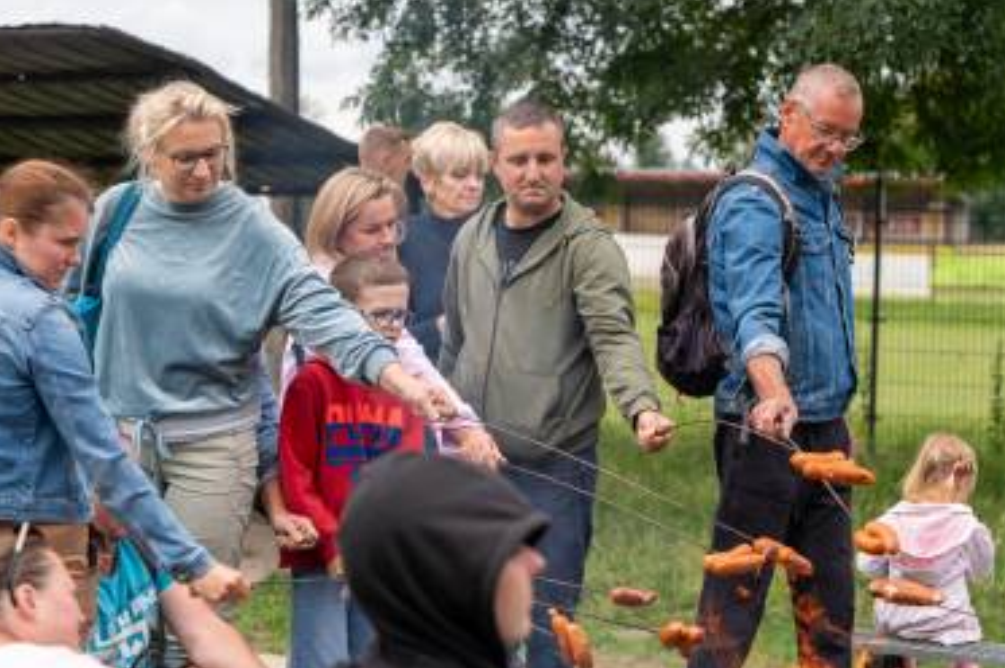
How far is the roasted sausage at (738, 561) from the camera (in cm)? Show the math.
Opposite edges: (702, 565), (766, 555)
Actual size ≈ 17.5 cm
Apparent size = √((766 - 702)² + (565 - 555)²) = 65 px
Focal length ≈ 2080 px
Depth = focal length · actual size / apparent size = 2080 · 17.5 / 65 = 560.0 cm
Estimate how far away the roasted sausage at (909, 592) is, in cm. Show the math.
Opposite edges: (868, 586), (942, 598)
Actual size ≈ 21.2 cm
Apparent size = √((942 - 868)² + (598 - 586)²) = 75 px
Depth = focal length · actual size / apparent size = 2080 · 21.2 / 75 = 587.9 cm
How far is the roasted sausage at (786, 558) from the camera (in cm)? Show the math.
Opposite edges: (753, 539), (811, 575)
Actual size ≈ 18.7 cm
Apparent size = √((811 - 753)² + (575 - 539)²) = 68 px
Depth = focal length · actual size / apparent size = 2080 · 18.7 / 68 = 572.0 cm
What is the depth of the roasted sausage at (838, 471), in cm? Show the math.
Opposite edges: (792, 461), (875, 481)
Actual size ≈ 22.8 cm
Apparent size = √((875 - 792)² + (481 - 461)²) = 85 px
Depth = focal length · actual size / apparent size = 2080 · 22.8 / 85 = 557.9 cm
